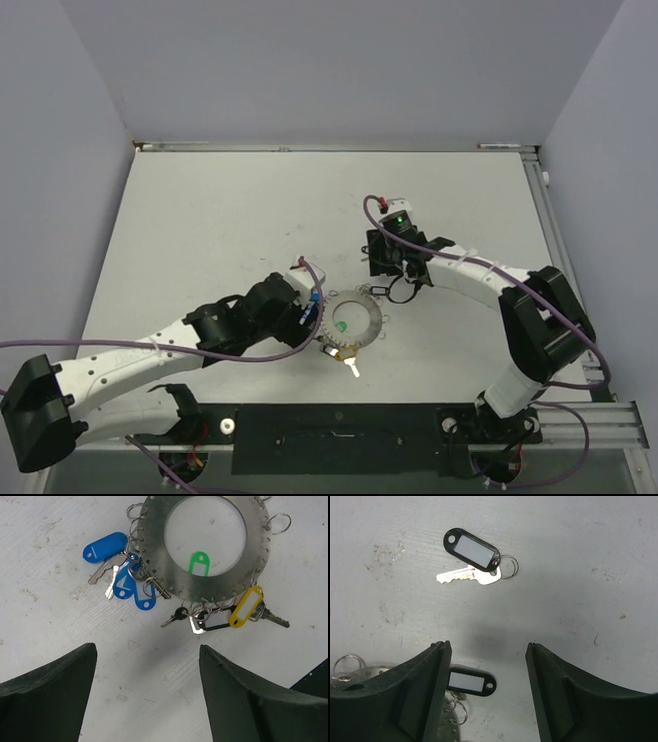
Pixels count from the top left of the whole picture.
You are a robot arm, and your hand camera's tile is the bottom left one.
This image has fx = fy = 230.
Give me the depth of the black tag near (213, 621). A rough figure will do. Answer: The black tag near (213, 621) sits about 10 inches away.
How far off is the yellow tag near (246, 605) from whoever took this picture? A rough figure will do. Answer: Around 9 inches.
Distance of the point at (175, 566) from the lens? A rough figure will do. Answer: That's 9 inches.
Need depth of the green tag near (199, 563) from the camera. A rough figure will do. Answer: The camera is 10 inches from the green tag near (199, 563).
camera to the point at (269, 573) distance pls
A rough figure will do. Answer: Somewhere near 10 inches.
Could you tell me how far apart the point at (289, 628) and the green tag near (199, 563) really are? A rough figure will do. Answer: approx 5 inches
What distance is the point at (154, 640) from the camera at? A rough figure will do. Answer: The camera is 10 inches from the point at (154, 640).
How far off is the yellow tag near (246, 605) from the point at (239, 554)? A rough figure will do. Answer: Straight line: 2 inches.
